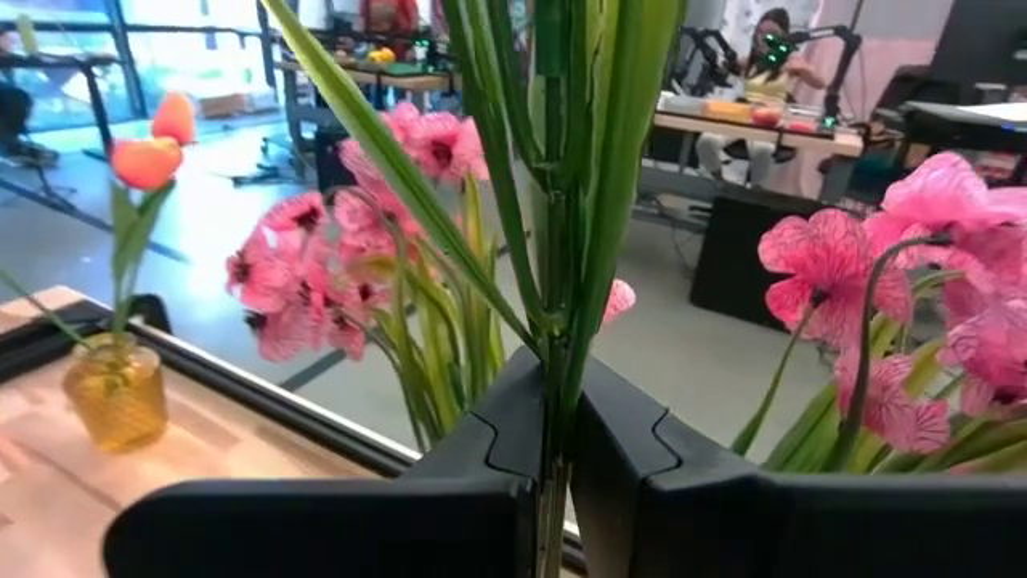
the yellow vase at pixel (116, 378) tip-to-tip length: 110 mm
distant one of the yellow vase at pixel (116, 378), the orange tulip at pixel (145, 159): The yellow vase
